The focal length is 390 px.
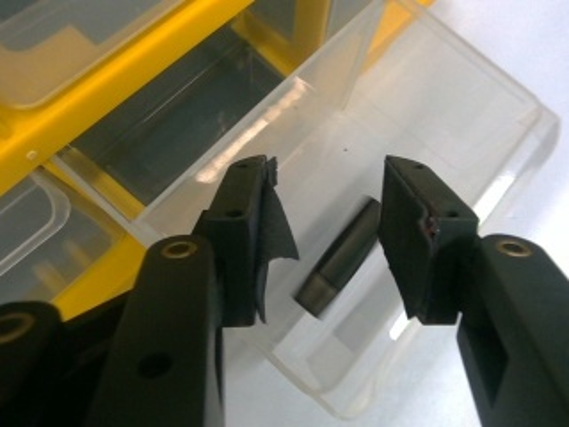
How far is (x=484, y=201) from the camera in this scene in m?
0.11

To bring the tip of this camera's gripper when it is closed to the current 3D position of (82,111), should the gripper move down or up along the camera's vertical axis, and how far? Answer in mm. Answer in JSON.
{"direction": "up", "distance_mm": 21}

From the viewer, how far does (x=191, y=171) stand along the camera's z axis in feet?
0.37

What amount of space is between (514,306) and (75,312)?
0.563ft

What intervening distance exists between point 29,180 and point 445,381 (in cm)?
19.7

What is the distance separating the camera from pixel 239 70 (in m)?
0.22

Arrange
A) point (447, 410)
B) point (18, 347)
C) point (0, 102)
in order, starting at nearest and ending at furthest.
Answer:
1. point (18, 347)
2. point (0, 102)
3. point (447, 410)

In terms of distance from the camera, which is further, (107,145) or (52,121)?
(107,145)

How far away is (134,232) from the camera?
109 millimetres

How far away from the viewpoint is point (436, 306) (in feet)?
0.28

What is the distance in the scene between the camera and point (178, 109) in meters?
0.22

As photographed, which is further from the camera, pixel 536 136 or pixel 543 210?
pixel 543 210

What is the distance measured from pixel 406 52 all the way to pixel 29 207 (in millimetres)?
231

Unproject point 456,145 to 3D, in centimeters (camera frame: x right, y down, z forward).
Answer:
(10.6, -4.2, 23.2)

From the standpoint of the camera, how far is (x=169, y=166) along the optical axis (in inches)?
8.36

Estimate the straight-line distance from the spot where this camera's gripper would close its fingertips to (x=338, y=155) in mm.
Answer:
124

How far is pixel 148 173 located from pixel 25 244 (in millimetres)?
105

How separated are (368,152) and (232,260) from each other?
16.3 centimetres

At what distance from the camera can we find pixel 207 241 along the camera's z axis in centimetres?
8.1

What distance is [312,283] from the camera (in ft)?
0.58

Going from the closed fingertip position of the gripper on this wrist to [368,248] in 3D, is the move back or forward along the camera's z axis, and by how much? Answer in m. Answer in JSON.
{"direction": "forward", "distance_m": 0.079}

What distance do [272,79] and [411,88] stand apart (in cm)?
9.0

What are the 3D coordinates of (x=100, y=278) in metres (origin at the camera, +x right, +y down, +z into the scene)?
(-0.082, 0.029, 0.176)

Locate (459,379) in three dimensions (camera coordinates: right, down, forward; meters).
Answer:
(0.090, 0.085, 0.192)

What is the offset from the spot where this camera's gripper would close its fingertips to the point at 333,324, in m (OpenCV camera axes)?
(0.015, 0.062, 0.092)

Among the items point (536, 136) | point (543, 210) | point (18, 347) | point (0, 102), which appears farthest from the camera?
point (543, 210)

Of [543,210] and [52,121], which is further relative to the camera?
[543,210]
